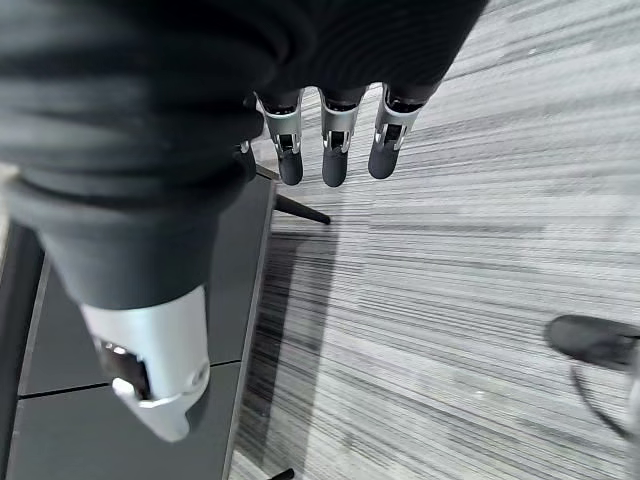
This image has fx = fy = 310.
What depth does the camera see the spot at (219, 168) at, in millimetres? That's 64 millimetres.
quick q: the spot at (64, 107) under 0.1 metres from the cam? yes
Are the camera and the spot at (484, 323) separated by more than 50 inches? no
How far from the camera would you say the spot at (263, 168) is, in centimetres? I'd estimate 59.6 centimetres.
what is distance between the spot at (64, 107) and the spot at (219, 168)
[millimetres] ~26 millimetres
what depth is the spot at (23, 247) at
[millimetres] I'd say 359 millimetres.
